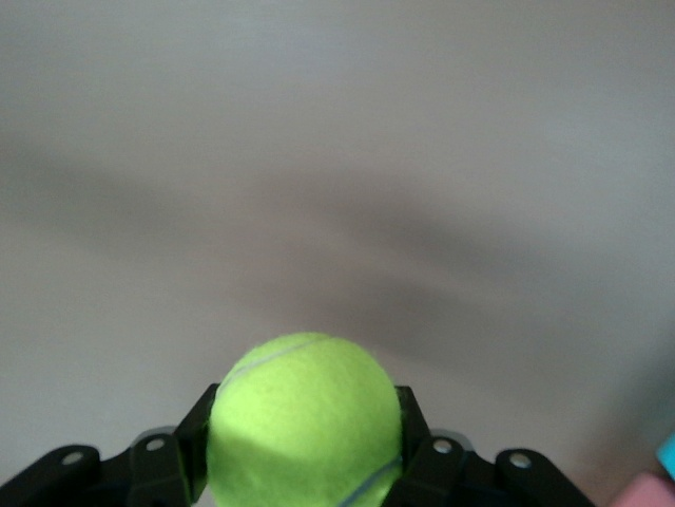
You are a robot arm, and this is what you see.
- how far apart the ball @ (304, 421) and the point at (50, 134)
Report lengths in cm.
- 31.7 cm
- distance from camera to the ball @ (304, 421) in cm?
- 11.2 cm
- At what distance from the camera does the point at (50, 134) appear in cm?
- 30.6 cm
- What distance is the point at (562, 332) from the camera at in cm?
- 37.7 cm
